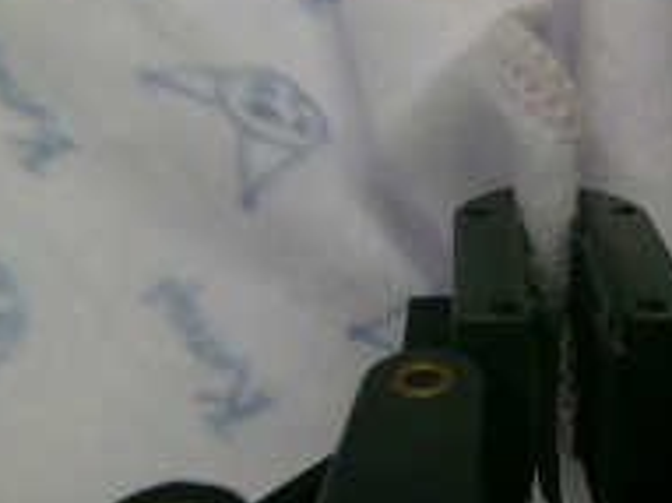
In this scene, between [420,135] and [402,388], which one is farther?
[420,135]

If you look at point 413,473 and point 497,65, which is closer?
point 413,473

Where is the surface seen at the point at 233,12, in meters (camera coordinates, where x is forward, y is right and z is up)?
(0.160, -0.020, 0.049)

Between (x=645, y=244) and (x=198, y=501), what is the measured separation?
5.6 centimetres

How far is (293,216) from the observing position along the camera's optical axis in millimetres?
140

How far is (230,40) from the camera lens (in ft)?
0.515

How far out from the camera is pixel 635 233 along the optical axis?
91mm

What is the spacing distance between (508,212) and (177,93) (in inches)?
2.84

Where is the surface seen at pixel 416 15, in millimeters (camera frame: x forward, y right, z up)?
(142, 15, 45)

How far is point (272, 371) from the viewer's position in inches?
5.15

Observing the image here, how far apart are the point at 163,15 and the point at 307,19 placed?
0.093 feet

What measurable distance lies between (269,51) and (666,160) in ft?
0.265

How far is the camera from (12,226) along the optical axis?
0.466ft

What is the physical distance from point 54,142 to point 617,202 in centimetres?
9.9

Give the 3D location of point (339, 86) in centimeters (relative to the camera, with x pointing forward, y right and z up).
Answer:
(15.2, 0.1, 3.3)

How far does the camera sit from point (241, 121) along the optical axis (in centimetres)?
14.8

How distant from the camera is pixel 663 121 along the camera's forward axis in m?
0.136

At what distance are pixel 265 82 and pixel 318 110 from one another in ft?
0.039

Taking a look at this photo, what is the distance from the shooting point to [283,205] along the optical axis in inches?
5.55

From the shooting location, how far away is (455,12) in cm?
13.9

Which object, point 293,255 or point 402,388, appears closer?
point 402,388
